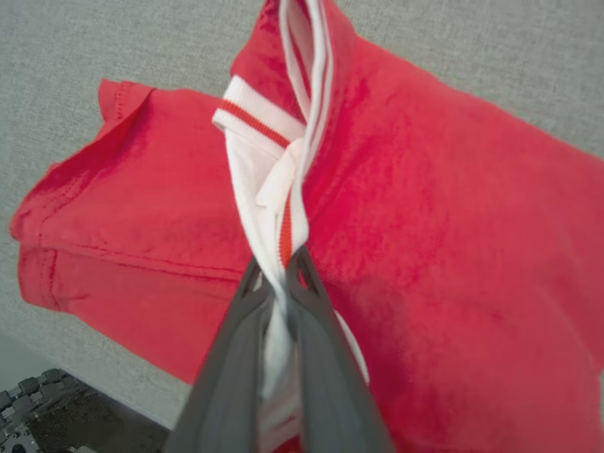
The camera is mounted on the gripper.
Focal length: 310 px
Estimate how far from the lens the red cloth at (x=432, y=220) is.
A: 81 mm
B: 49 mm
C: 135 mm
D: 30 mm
C: 135 mm

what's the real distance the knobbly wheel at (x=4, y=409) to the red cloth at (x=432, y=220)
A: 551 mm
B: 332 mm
A: 551 mm

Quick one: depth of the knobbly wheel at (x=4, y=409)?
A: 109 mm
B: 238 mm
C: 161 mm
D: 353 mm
D: 353 mm

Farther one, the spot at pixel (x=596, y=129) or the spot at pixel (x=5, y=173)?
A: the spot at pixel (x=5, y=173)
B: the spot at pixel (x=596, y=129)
A: the spot at pixel (x=5, y=173)

